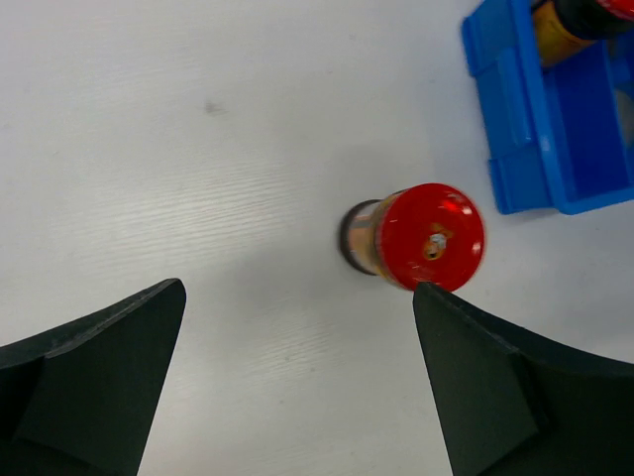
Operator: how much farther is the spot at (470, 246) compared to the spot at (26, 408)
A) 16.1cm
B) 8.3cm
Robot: A) 16.1cm
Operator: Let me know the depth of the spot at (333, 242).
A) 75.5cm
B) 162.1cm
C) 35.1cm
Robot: C) 35.1cm
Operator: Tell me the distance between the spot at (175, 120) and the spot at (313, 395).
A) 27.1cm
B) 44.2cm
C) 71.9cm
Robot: A) 27.1cm
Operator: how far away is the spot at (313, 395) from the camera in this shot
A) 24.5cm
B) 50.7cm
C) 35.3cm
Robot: C) 35.3cm
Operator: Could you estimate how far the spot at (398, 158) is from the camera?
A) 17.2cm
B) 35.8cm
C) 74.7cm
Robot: B) 35.8cm
